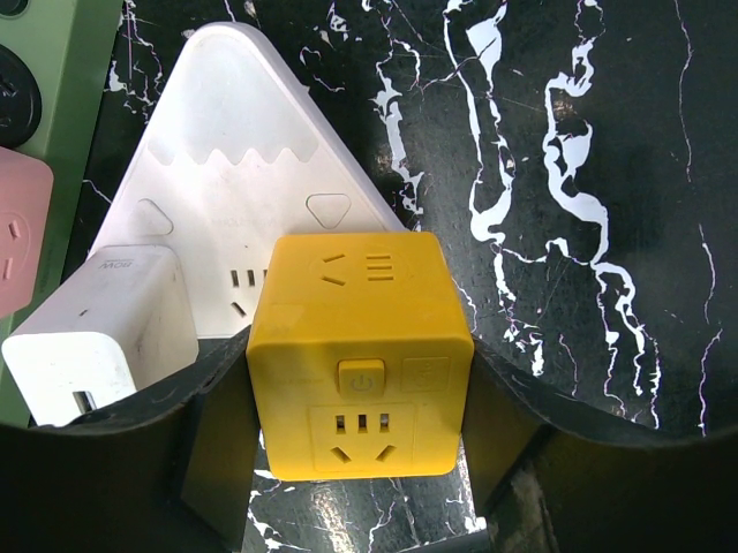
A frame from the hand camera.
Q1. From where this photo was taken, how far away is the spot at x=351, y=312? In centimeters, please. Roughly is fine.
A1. 12 centimeters.

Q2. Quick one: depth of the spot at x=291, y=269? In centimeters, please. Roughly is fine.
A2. 14 centimeters.

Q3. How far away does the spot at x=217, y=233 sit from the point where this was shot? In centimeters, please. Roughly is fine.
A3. 16 centimeters.

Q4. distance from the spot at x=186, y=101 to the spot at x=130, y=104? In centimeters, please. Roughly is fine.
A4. 6 centimeters.

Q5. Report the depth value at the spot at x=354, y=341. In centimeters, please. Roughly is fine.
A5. 11 centimeters.

